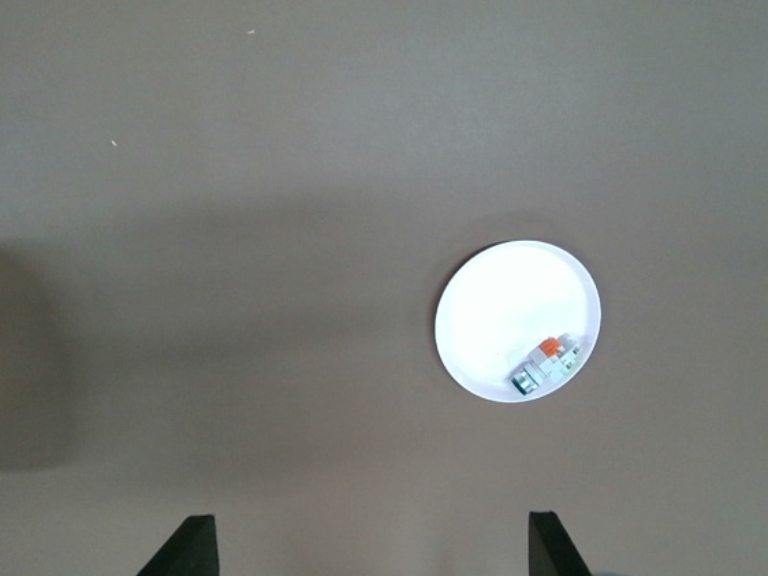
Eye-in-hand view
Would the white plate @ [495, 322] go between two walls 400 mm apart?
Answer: Yes.
